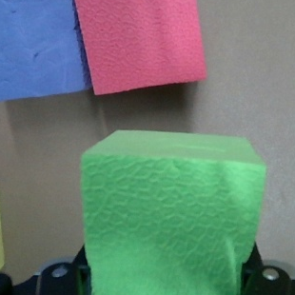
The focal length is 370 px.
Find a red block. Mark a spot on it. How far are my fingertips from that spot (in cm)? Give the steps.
Where the fingertips would meet: at (174, 253), depth ≈ 16.4 cm
Red block: at (139, 28), depth ≈ 18.6 cm
Ahead = object depth − fingertip depth = 18.6 − 16.4 = 2.2 cm
Right of the fingertips ≈ -1.9 cm
Down from the fingertips ≈ -10.5 cm
Distance = √(ahead² + right² + down²) = √(2.2² + (-1.9)² + (-10.5)²) = 10.9 cm
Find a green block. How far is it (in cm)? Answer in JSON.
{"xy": [170, 228], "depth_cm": 11.9}
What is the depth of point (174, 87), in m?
0.252
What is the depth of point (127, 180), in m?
0.115
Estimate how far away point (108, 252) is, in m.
0.120
